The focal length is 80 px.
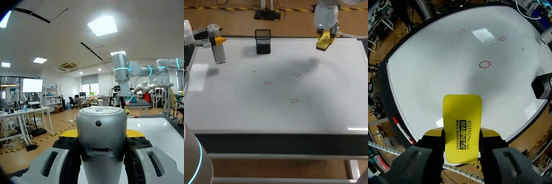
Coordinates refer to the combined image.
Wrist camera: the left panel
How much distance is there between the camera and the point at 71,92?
18.877ft

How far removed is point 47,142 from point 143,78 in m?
5.17

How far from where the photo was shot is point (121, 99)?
52.1 centimetres

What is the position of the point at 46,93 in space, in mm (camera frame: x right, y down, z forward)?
(-2712, 55, 4286)

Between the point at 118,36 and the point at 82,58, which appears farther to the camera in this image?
the point at 82,58

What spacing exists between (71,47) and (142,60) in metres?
3.37

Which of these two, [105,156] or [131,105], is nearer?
[105,156]

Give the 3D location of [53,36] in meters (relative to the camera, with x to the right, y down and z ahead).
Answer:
(-1.141, -1.530, 1.691)

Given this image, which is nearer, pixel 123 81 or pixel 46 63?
pixel 123 81

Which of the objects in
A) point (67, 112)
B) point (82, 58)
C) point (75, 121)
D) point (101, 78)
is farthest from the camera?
point (101, 78)

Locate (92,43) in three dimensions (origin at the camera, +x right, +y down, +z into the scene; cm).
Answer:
(-2.1, -157.9, 229.0)

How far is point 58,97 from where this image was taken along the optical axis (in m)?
4.84

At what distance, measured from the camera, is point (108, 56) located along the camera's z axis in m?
3.33

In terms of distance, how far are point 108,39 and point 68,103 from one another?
4.53 meters

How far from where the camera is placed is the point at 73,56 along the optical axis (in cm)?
314.2

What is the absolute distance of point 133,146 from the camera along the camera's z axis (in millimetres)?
54

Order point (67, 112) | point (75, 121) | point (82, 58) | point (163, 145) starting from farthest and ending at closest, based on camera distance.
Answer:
point (67, 112), point (82, 58), point (75, 121), point (163, 145)

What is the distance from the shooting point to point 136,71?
489mm

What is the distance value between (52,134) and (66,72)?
13.933ft

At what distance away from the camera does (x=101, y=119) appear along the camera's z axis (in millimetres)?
65

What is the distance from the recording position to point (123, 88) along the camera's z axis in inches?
18.08

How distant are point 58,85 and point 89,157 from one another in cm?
545.2

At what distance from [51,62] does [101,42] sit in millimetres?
2547
